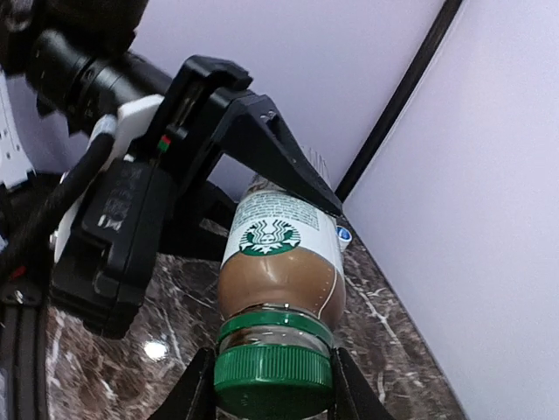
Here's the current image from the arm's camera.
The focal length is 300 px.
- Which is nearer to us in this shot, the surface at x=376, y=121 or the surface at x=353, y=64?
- It's the surface at x=353, y=64.
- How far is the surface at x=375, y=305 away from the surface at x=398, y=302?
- Approximately 8.8 cm.
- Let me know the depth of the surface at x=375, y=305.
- Approximately 61.0 cm.
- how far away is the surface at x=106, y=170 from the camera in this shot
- 8.6 cm, roughly.
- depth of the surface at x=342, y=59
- I'd estimate 58.5 cm.
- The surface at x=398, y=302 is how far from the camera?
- It's about 65.1 cm away.
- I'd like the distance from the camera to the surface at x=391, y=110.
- 71.0 cm, roughly.
